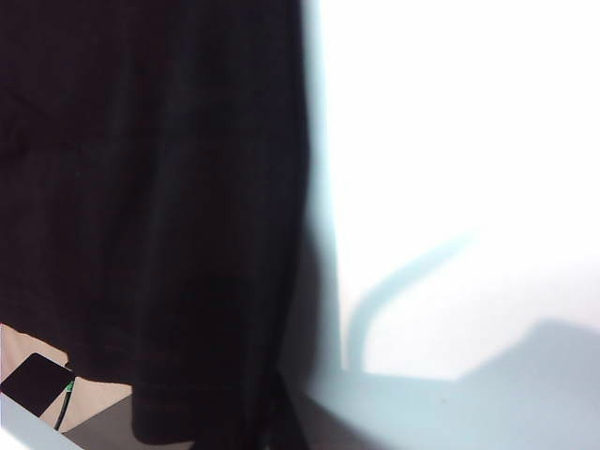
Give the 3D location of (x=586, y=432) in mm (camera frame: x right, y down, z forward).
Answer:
(45, 34, 68)

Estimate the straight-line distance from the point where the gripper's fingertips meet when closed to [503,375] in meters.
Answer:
0.050

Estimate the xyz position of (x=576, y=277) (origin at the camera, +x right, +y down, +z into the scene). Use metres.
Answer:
(0.039, 0.008, 0.061)

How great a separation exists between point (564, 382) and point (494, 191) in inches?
1.29

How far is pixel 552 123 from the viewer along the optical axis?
0.057 metres

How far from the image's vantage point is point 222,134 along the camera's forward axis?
9.9 centimetres

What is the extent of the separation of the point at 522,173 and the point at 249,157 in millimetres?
59

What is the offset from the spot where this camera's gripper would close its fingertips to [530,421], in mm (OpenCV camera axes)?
(47, -3, -22)

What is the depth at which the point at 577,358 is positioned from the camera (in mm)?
65

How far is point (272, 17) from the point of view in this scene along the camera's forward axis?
0.085m

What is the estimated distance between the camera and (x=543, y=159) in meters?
0.059

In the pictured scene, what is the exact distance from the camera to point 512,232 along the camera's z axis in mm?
64

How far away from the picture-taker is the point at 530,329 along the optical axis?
0.068 m

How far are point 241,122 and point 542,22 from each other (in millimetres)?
62

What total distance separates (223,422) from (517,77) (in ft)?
0.248

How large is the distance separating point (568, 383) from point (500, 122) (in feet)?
0.140

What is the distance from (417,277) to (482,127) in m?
0.031

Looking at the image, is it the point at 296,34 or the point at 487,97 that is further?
the point at 296,34

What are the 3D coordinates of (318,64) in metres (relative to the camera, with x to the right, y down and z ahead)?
(0.003, -0.032, 0.085)

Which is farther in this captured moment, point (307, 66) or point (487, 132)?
point (307, 66)

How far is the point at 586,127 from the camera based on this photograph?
0.055 meters

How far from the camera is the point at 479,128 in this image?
0.062 meters

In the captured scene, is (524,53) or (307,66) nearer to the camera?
(524,53)
